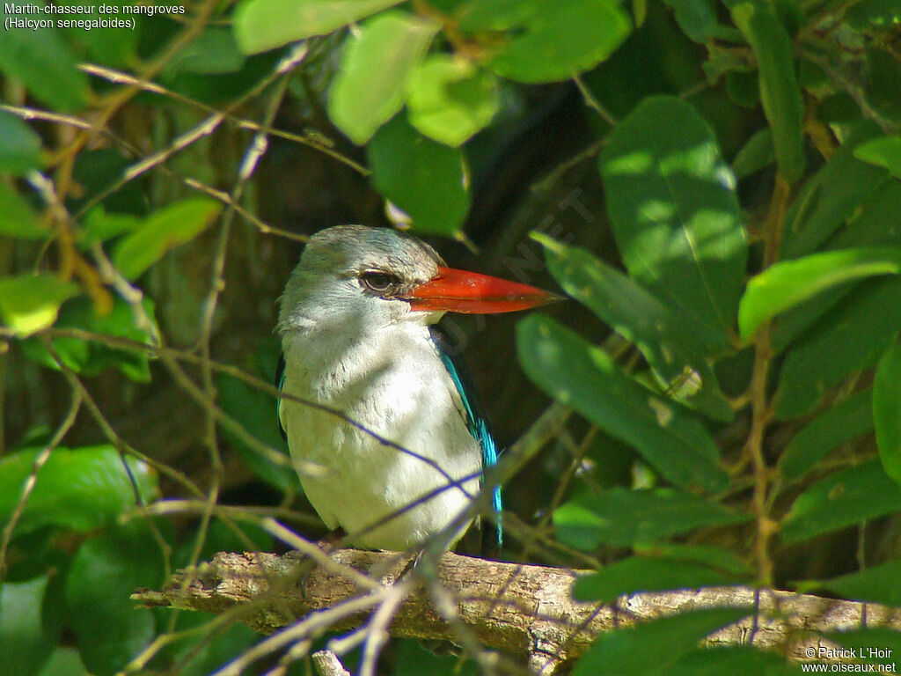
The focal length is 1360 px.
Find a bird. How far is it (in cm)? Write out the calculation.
Position in the image: (384, 387)
Edges: (369, 228), (404, 550)
Apparent size = √((404 − 369)² + (550 − 228)²) = 324 px
Actual size ≈ 10.8 cm
Depth = focal length × actual size / apparent size = 1360 × 10.8 / 324 = 45.3 cm
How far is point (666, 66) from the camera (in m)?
0.430
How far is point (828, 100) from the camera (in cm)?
36.7
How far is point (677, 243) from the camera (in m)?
0.306
